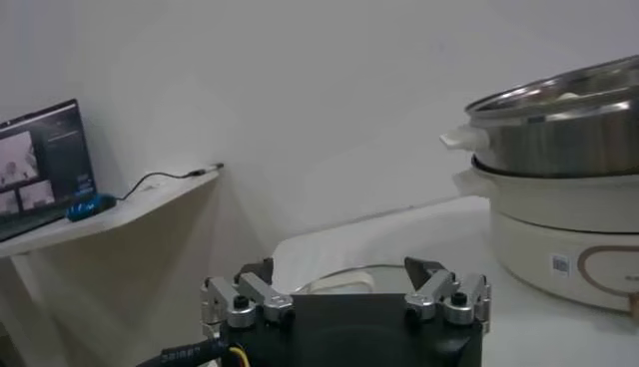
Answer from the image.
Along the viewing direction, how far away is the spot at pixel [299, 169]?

Approx. 30.5 inches.

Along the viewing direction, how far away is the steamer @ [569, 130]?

Approx. 11.2 inches.

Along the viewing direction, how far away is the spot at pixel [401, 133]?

Approx. 28.4 inches.

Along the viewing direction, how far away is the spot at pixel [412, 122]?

Approx. 28.0 inches.

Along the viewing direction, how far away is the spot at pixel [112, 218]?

Approx. 19.6 inches.

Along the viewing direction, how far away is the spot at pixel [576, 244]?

Approx. 12.4 inches.

